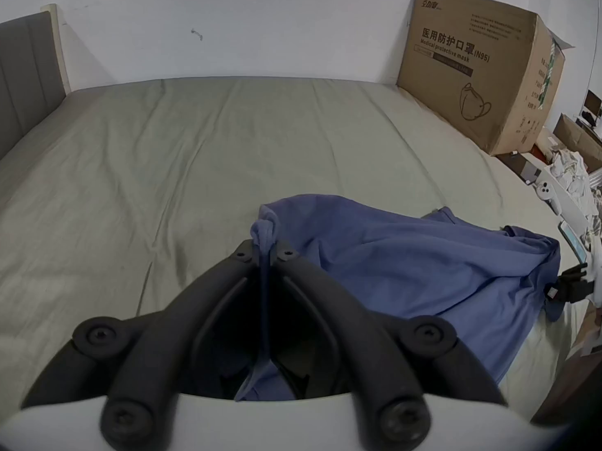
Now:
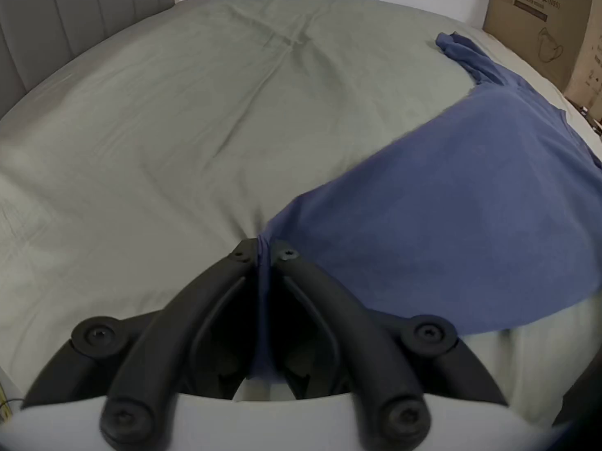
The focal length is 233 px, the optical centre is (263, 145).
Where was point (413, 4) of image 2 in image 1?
[320, 73]
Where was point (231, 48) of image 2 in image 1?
[91, 259]
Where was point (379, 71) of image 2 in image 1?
hidden
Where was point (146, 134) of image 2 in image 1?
hidden
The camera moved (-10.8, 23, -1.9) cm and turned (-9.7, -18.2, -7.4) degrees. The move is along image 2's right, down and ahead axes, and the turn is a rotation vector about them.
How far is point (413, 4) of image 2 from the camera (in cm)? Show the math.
Match in image 1: (320, 73)
Lens distortion: too large to triangulate
Depth ≈ 77.3 cm
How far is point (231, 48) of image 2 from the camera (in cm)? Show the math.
Match in image 1: (91, 259)
Lens distortion: too large to triangulate
Depth ≈ 33.4 cm
